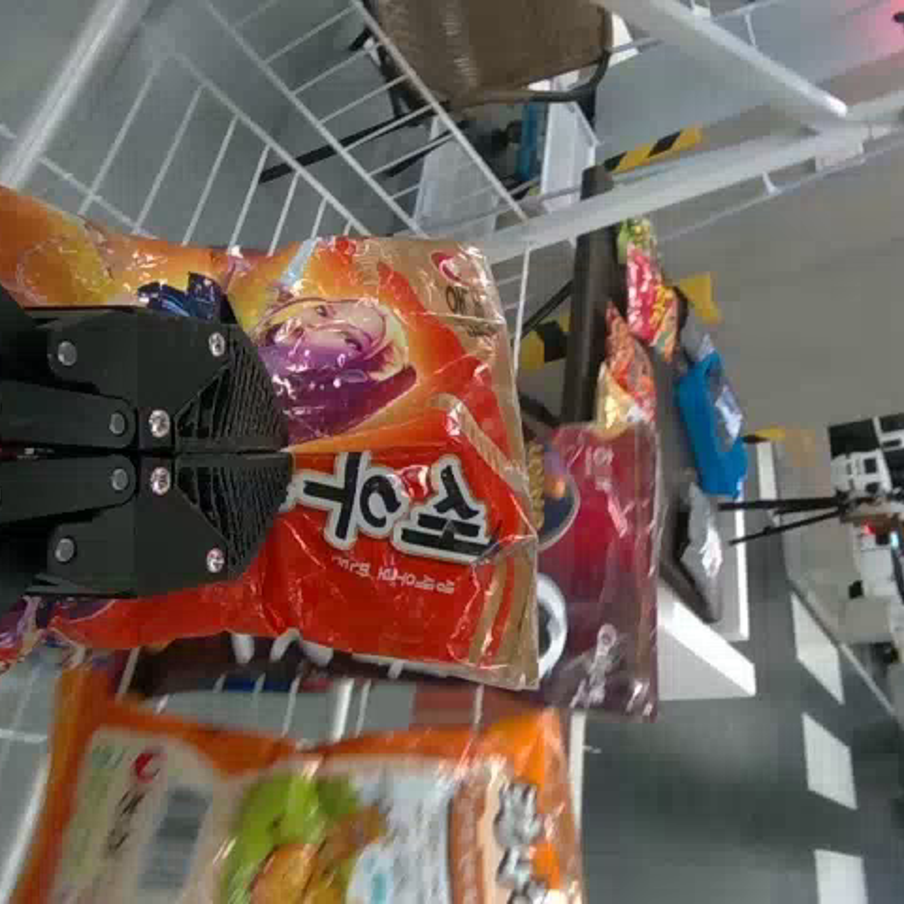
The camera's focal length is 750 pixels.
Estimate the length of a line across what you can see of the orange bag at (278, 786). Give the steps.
Physical span ≈ 20.7 cm
Edges: (48, 786), (567, 786)
Apparent span = 567 - 48 = 519 px
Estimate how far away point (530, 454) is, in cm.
37.5
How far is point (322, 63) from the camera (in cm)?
202.8
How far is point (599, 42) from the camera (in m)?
1.804
